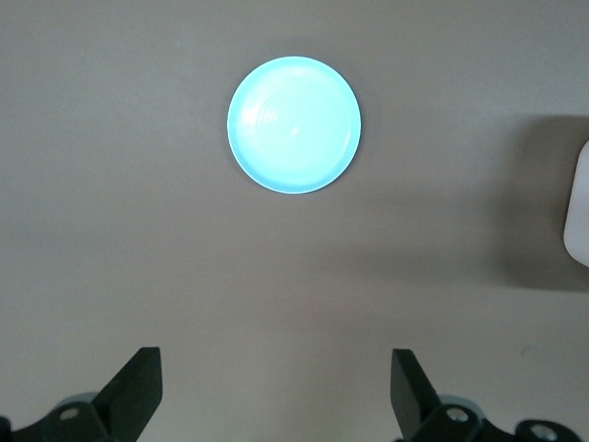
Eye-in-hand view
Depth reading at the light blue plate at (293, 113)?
55.0cm
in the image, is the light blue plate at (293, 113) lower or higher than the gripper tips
higher
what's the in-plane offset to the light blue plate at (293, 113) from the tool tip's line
right: 0.0cm, up: 18.2cm
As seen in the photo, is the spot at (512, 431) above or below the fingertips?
below
